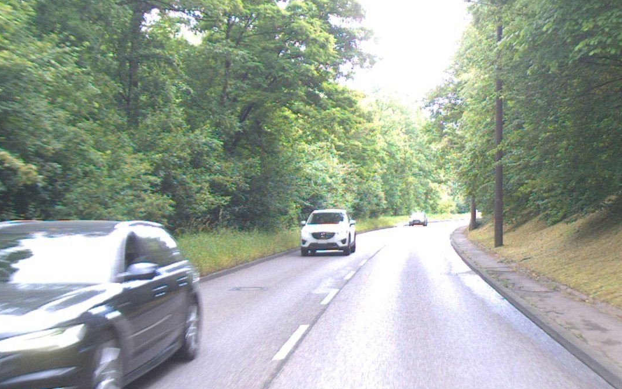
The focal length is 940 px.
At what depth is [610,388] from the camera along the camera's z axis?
822 centimetres

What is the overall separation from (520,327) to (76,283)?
6648 mm

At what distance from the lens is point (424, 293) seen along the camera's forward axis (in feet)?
59.9

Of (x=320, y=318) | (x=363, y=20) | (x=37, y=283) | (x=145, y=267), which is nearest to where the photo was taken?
(x=37, y=283)

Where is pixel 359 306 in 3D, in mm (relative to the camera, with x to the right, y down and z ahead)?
(828, 1817, 16080)

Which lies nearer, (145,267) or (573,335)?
(145,267)

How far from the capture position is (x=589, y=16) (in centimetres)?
1930

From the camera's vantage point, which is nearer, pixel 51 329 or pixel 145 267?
pixel 51 329

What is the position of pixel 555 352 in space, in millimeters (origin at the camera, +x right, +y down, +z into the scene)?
(2768, 1711, 10445)

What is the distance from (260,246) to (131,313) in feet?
76.8

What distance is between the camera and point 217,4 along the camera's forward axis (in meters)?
26.4

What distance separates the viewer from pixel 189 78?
3521 cm

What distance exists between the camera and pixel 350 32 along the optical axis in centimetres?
3899

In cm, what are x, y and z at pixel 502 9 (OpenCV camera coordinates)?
(589, -544, 2870)

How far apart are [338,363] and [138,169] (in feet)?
43.9

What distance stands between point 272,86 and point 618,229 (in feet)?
65.9

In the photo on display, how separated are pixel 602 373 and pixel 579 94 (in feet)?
58.3

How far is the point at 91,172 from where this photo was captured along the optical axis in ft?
59.1

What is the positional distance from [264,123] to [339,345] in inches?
1214

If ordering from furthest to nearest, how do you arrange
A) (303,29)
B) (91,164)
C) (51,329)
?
(303,29), (91,164), (51,329)

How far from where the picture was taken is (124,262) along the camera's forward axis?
959 cm

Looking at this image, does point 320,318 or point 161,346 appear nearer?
point 161,346

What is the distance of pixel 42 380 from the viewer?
23.7 ft
